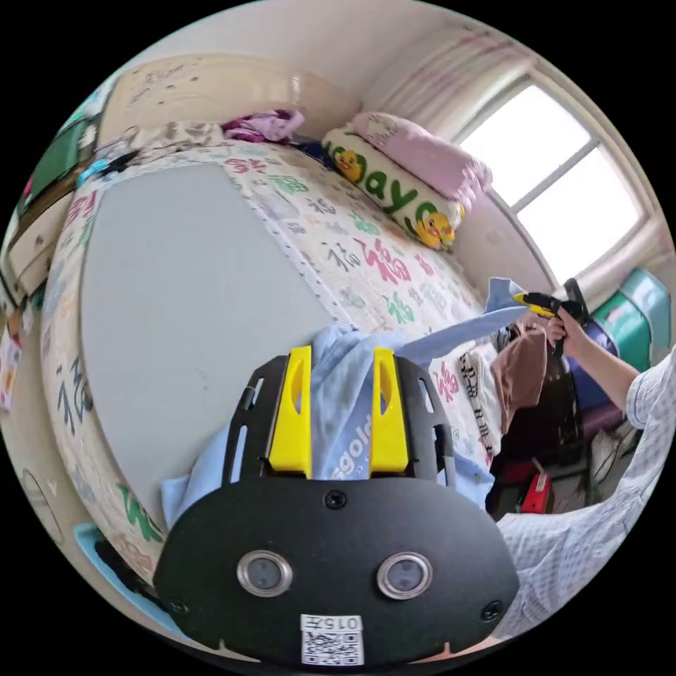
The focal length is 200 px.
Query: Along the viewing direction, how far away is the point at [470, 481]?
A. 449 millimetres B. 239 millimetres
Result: A. 449 millimetres
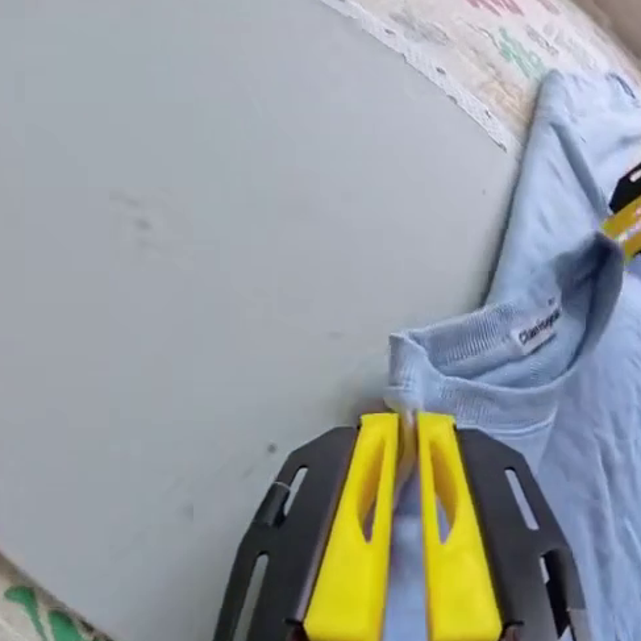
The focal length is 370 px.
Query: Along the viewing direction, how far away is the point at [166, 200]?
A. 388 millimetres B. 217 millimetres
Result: B. 217 millimetres
